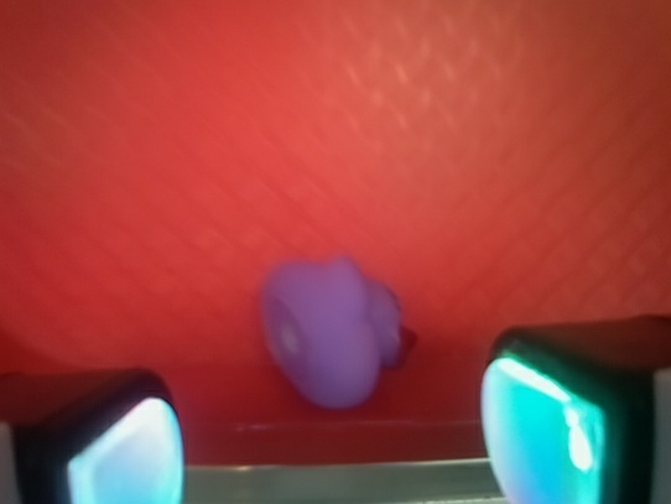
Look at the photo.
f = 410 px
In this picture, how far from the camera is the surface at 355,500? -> Somewhere near 3.7 in.
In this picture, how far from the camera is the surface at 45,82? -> Somewhere near 3.8 in.
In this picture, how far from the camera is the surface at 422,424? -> Somewhere near 3.5 in.
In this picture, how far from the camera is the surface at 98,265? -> Somewhere near 4.0 in.
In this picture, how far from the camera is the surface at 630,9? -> Somewhere near 3.6 in.
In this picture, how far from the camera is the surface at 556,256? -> Somewhere near 3.9 in.
